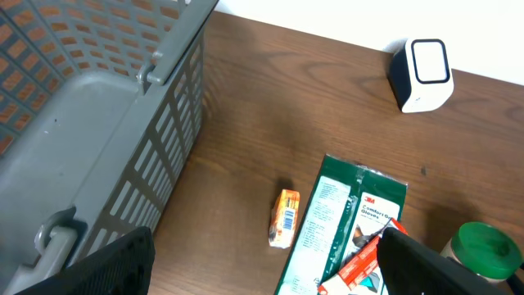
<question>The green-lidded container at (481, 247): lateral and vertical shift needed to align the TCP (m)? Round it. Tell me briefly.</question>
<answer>That's 0.27 metres to the right and 0.18 metres down.</answer>
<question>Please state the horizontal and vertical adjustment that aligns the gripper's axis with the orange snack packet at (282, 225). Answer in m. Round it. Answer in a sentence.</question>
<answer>It's 0.03 metres to the right and 0.18 metres down in the gripper's frame.</answer>
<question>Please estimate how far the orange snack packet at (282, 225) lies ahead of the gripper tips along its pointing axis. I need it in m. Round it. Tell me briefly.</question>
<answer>Roughly 0.20 metres ahead of the tips.</answer>
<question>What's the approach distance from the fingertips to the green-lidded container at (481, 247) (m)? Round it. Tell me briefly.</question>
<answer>I'd say 0.17 metres.</answer>
